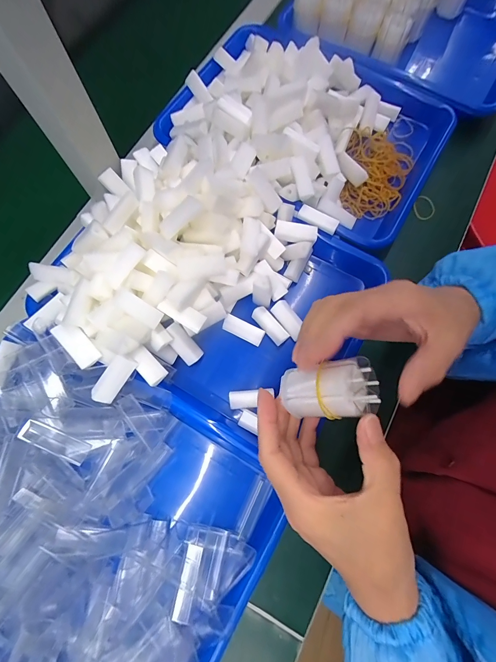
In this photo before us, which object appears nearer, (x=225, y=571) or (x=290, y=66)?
(x=225, y=571)

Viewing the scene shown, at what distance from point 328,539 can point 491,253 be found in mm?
253

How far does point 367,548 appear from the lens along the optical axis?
0.186 meters

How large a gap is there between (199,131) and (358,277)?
25.4cm

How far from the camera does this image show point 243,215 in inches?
12.84

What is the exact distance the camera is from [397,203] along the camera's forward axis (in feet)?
1.242

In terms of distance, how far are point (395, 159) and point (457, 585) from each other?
44.2 cm

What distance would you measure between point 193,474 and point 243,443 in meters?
0.065

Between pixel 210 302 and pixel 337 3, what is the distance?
1.479 ft

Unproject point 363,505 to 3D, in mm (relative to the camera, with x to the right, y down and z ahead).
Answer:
(72, 109, 189)

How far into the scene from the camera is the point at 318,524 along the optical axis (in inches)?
7.57

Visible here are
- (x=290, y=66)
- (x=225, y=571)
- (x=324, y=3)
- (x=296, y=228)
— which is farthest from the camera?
(x=324, y=3)

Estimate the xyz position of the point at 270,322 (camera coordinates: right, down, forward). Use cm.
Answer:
(2.5, -0.9, 33.1)

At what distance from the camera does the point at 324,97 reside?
362mm

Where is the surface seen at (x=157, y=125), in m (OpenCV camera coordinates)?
(-0.114, -0.259, 0.382)

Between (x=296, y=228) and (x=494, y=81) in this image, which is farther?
(x=494, y=81)

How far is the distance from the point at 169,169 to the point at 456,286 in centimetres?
29.5

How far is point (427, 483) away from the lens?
244 mm

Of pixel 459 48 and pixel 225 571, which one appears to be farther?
pixel 459 48

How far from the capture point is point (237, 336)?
333 mm

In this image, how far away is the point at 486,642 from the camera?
165mm

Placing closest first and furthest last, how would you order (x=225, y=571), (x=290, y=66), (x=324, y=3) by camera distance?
1. (x=225, y=571)
2. (x=290, y=66)
3. (x=324, y=3)

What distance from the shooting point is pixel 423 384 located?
7.48 inches
